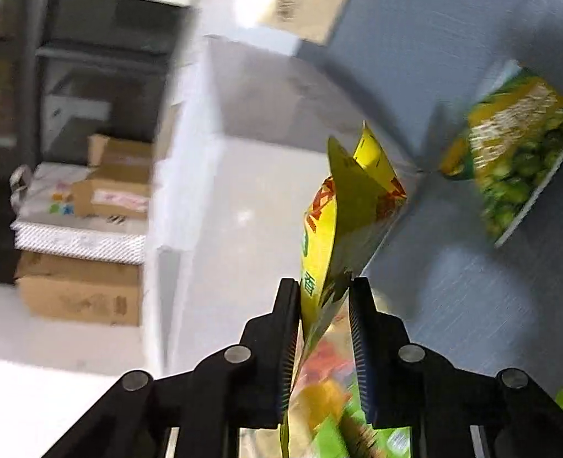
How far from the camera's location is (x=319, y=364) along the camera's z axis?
230 mm

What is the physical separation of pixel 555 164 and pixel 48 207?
3.456 feet

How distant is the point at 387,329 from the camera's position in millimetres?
89

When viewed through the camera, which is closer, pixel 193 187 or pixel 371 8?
pixel 371 8

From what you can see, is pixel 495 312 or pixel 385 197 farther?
pixel 495 312

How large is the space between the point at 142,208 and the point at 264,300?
2.492ft

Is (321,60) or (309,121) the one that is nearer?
(309,121)

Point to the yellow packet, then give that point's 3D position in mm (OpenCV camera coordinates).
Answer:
(349, 217), at (18, -3, 87)

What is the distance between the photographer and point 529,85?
0.322 ft

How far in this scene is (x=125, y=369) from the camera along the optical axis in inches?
35.49

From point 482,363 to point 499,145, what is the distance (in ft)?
0.330

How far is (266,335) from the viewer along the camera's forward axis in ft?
0.299

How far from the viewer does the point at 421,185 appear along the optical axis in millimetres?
180

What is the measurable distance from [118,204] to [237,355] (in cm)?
88.4

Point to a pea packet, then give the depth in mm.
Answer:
(520,162), 97 mm

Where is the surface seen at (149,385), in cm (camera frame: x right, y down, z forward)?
(-3.2, 3.7, 7.0)

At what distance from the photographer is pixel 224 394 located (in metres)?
0.067

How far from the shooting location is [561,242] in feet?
0.335

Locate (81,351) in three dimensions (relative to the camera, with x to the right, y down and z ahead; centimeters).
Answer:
(-62.8, 38.5, 87.4)
